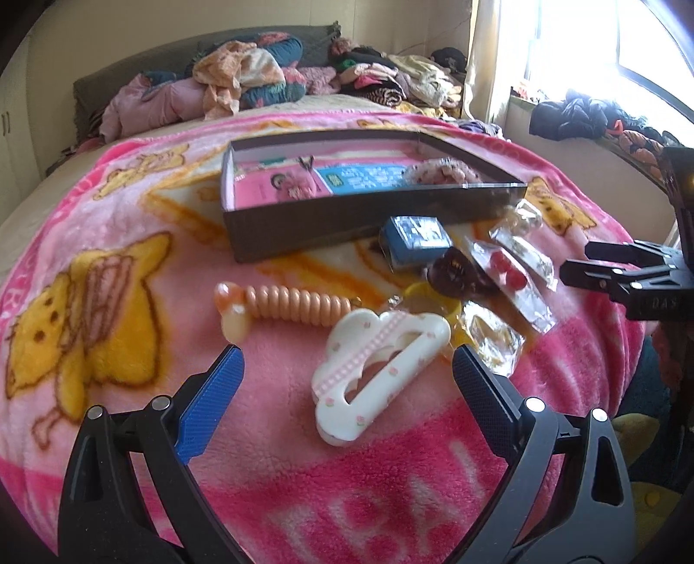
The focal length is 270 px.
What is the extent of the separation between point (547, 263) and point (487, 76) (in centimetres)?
190.8

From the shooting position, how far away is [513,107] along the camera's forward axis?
1351 millimetres

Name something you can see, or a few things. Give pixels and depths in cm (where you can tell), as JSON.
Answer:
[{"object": "blue box", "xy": [414, 241], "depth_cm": 16.5}, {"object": "orange spiral hair tie", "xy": [295, 302]}, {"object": "dark open box", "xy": [347, 217], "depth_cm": 17.9}]

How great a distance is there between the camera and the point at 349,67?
1.366m

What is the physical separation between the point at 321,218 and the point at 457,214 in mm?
126

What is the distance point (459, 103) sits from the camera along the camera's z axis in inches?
57.85

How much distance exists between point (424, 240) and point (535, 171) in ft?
1.459

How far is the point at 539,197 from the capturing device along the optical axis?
31.6cm

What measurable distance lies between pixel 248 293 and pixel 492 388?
0.122m

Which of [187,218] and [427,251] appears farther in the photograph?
[187,218]

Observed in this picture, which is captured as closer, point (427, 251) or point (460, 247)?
point (427, 251)

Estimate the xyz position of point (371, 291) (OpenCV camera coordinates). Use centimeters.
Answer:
(1.5, 0.9, 16.5)

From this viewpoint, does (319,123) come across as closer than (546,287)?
No

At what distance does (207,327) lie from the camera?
13.3 centimetres

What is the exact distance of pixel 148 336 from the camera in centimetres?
11.9

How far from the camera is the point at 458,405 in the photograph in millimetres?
113

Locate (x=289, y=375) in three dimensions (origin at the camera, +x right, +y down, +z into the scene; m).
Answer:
(-0.028, 0.048, 0.122)

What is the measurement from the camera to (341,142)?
1.176 ft
